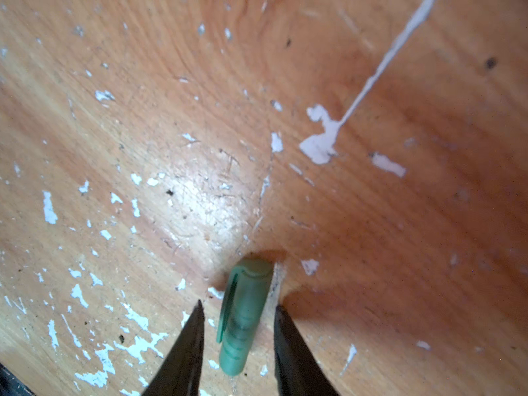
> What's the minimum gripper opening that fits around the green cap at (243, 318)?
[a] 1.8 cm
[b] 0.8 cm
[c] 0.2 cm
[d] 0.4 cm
[a] 1.8 cm
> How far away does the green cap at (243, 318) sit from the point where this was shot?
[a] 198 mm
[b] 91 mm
[b] 91 mm
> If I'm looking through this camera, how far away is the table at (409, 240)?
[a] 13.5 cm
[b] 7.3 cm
[b] 7.3 cm
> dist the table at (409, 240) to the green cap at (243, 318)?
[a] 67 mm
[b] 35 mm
[a] 67 mm
